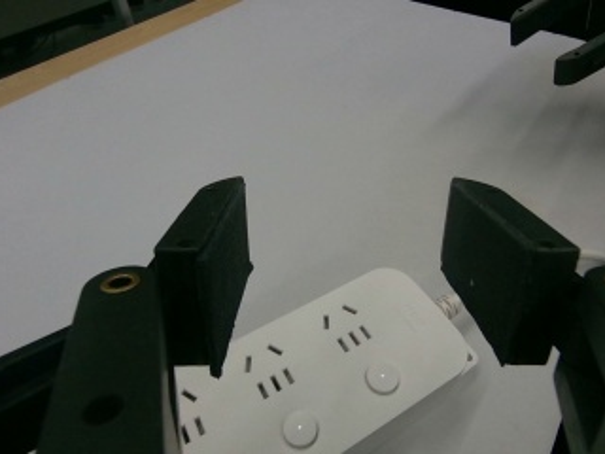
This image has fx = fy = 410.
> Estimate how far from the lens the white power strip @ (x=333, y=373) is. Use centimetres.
Close to 18.5 centimetres.
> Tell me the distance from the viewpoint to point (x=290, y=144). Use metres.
Roughly 0.349 metres.
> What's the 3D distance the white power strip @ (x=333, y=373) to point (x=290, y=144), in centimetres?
Looks like 21.4 centimetres.
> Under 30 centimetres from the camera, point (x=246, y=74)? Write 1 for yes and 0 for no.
0
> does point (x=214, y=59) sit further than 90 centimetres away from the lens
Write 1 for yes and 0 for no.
0
